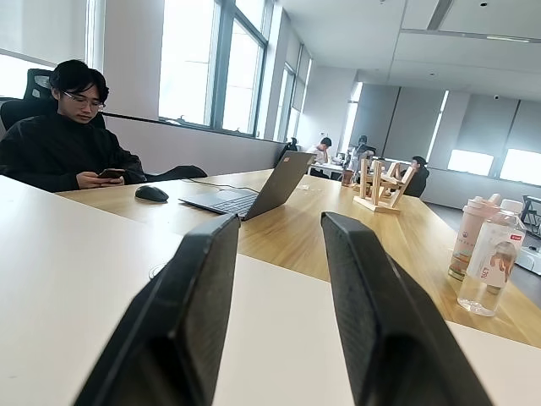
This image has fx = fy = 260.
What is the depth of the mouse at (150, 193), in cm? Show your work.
Physical size ~ 9.1 cm
Edges: (137, 190), (168, 198)
Apparent size = sqrt((168 - 137)**2 + (198 - 190)**2) = 32 px
Distance = focal length * physical size / apparent size = 260 * 9.1 / 32 = 73.9 cm
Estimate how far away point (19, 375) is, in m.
0.188
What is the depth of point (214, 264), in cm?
7.0
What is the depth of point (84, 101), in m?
0.993
